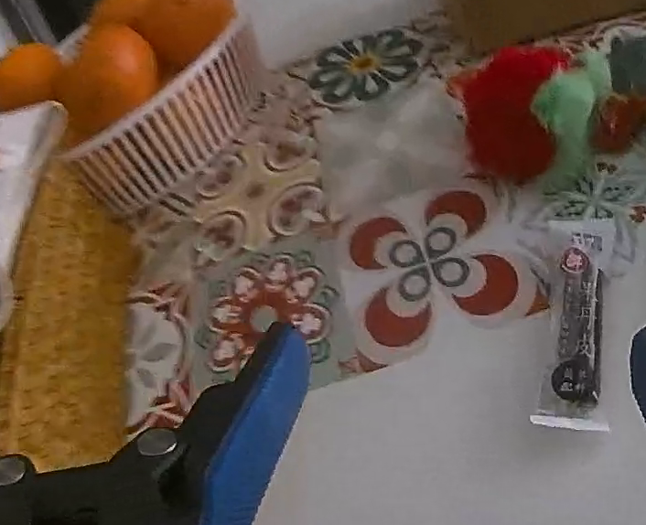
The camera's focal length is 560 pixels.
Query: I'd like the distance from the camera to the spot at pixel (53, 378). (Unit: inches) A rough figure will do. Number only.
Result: 10
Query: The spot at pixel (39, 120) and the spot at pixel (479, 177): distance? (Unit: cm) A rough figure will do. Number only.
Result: 25
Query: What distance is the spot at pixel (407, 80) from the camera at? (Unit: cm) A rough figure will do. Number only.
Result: 38
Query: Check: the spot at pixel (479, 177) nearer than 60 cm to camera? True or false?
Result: True.
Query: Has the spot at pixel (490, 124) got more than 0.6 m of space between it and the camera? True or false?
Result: False.
